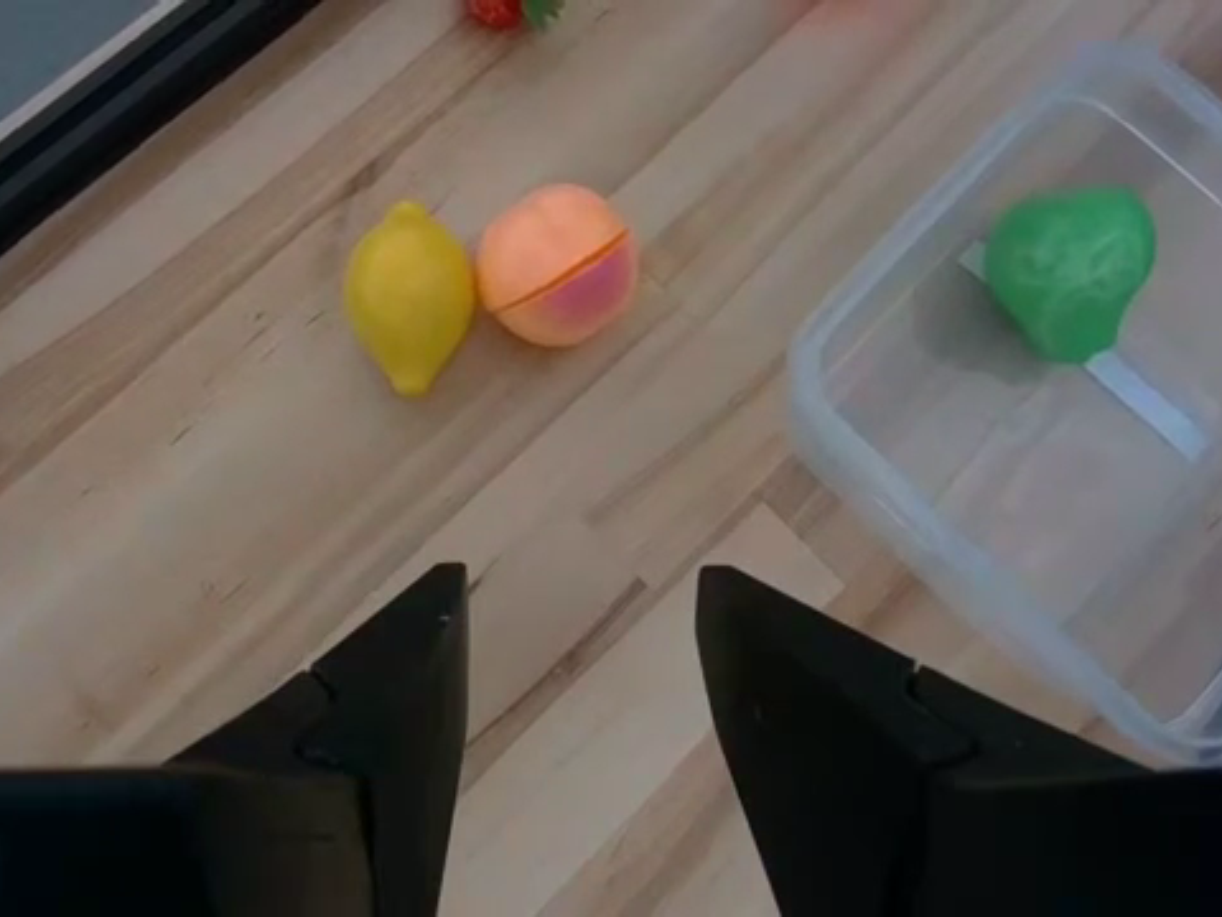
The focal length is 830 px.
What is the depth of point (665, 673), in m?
0.28
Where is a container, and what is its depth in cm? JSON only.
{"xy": [1080, 492], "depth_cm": 30.1}
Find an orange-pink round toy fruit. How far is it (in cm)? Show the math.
Location: (553, 245)
Edges: (492, 312), (622, 222)
Size in the image = √((622 - 492)² + (312 - 222)²) = 158 px
Actual size ≈ 5.0 cm
Depth = focal length × actual size / size in the image = 830 × 5.0 / 158 = 26.3 cm
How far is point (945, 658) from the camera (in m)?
0.29
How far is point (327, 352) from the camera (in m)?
0.29
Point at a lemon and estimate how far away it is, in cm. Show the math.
Location: (408, 284)
Edges: (357, 246), (456, 346)
Size in the image = √((456 - 357)² + (346 - 246)²) = 141 px
Actual size ≈ 4.4 cm
Depth = focal length × actual size / size in the image = 830 × 4.4 / 141 = 25.9 cm
